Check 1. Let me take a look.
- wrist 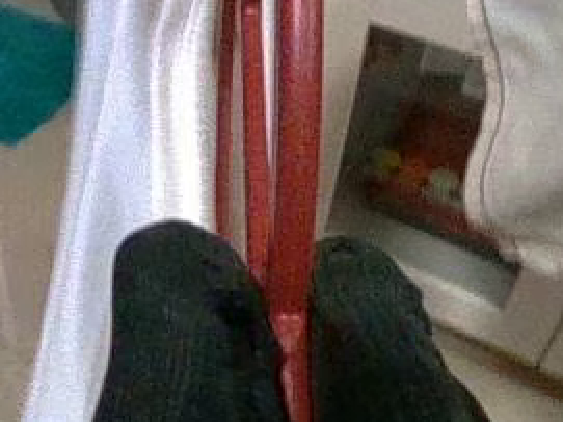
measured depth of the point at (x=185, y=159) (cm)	15.0
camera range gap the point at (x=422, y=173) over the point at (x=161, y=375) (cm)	107.3
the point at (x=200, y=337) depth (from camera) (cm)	7.2
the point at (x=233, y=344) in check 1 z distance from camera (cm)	7.2
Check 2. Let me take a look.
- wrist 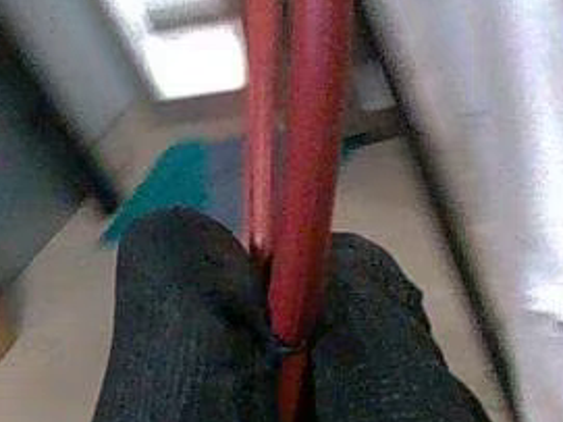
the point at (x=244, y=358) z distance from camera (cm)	6.9
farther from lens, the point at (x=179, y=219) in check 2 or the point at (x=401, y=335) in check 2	point at (x=179, y=219) in check 2
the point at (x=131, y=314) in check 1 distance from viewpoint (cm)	7.6
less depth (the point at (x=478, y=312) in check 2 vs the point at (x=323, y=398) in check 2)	point at (x=323, y=398) in check 2
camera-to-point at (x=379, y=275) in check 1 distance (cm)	8.9
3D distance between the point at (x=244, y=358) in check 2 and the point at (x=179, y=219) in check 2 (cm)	2.7
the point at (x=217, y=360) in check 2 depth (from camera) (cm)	6.9
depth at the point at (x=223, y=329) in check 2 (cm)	7.2
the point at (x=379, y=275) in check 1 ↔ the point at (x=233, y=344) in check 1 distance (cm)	2.3
